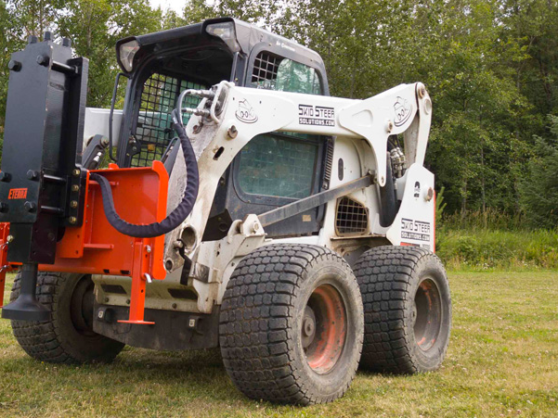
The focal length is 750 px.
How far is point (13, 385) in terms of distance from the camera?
4213 mm

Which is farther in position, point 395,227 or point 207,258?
point 395,227

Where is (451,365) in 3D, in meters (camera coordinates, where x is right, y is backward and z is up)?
(1.24, -5.63, -1.14)

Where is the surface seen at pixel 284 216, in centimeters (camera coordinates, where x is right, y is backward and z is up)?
(3, -477, -5)

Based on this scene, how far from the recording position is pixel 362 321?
14.9ft

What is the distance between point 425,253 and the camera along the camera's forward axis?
18.0ft

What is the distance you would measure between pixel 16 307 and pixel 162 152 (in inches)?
69.7

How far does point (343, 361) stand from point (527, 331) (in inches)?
149

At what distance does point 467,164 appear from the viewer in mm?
29377

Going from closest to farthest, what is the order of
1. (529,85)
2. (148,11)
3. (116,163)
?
(116,163)
(148,11)
(529,85)

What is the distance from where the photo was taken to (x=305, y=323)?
434 centimetres

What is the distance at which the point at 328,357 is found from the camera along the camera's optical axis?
4376 mm

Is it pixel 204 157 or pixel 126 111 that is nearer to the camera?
pixel 204 157

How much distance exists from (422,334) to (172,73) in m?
2.66

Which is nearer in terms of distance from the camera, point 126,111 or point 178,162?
point 178,162

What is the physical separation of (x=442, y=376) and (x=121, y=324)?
2.15 metres

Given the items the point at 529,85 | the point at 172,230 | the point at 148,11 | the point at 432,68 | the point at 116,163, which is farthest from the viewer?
the point at 529,85

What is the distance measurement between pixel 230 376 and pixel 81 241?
1.08 meters

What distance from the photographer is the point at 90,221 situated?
399 cm

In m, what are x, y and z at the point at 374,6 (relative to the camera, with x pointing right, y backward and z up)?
(2.69, -21.83, 5.81)

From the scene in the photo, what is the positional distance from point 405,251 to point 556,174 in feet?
70.3

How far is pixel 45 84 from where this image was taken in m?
3.81

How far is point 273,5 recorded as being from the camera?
2278 centimetres
